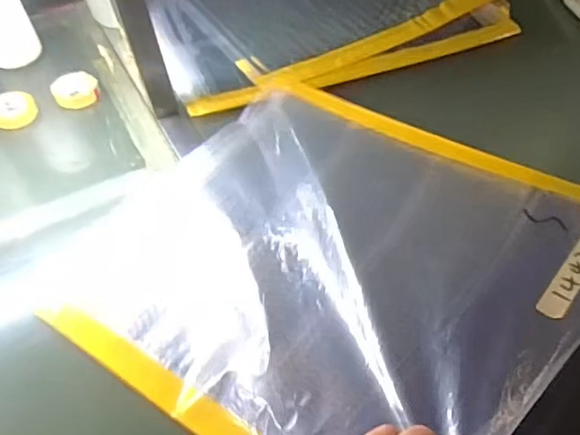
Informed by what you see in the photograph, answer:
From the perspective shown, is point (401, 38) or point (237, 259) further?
point (401, 38)

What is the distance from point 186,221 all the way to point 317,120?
0.181 meters

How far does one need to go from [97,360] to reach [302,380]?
192 millimetres

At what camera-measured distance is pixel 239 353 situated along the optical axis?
18.21 inches

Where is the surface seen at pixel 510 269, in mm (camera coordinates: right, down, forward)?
(179, 42, 439)

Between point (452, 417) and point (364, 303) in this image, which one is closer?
point (452, 417)

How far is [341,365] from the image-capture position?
1.369 ft

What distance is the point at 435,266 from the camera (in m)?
0.464

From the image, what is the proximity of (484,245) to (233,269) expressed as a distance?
23.5cm

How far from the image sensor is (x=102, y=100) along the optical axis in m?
0.743

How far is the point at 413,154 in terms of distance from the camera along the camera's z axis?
0.581 metres

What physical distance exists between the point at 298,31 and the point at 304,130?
0.734 feet

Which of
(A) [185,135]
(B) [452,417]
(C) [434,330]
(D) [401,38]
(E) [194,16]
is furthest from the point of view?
(E) [194,16]

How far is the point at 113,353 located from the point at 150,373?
4.0 centimetres

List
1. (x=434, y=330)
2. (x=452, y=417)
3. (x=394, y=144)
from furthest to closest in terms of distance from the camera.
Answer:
(x=394, y=144)
(x=434, y=330)
(x=452, y=417)

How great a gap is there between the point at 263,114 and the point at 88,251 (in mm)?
246

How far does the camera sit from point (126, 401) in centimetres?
47.6

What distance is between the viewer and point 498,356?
14.97 inches

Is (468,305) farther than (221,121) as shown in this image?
No

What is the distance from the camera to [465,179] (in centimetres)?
53.8

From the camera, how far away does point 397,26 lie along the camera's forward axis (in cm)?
78.8

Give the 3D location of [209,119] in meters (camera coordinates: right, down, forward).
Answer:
(-0.091, -0.112, 0.704)

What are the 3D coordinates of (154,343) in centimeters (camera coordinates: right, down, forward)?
(-11.7, 11.3, 50.5)
